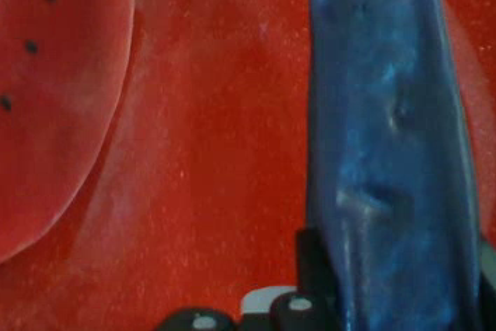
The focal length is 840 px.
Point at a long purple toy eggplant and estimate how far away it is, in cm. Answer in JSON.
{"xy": [393, 205], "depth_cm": 15.5}
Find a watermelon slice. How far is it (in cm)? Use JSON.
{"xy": [0, 139], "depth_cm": 24.4}
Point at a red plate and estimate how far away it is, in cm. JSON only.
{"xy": [184, 216], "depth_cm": 29.8}
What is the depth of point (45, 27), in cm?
25.7
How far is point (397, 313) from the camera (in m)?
0.149
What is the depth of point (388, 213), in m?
0.154
